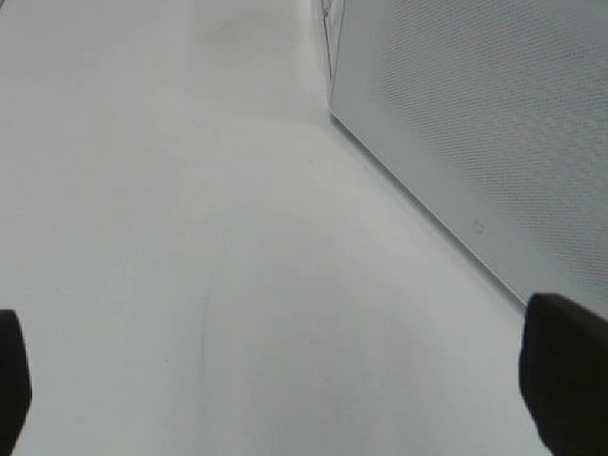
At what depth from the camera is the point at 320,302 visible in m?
0.43

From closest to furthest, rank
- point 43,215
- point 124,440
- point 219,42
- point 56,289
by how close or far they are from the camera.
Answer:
point 124,440 → point 56,289 → point 43,215 → point 219,42

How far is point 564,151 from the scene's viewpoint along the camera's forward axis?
0.35 meters

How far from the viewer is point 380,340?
16.38 inches

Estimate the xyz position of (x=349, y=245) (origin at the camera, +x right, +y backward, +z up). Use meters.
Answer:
(0.034, -0.464, -0.013)

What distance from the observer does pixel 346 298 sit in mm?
435

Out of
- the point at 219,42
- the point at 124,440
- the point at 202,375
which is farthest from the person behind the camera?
the point at 219,42

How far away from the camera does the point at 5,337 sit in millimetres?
110

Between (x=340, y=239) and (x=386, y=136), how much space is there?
0.09 metres

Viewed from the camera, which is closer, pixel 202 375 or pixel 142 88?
pixel 202 375

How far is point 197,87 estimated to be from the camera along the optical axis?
22.44 inches

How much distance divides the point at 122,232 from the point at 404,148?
0.740ft

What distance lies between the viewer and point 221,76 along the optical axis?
1.912 ft

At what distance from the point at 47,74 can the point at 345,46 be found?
0.29 m

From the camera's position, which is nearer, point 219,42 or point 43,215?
point 43,215

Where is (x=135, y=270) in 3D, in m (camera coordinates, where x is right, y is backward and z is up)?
(-0.121, -0.437, -0.030)

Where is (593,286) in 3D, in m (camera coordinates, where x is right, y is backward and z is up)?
(0.169, -0.375, -0.033)

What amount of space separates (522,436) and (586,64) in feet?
0.71

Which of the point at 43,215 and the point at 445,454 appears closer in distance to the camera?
the point at 445,454

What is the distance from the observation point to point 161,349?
1.312ft

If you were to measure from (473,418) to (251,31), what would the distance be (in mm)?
435

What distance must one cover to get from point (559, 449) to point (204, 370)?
30.3cm

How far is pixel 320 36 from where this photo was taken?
0.63 m
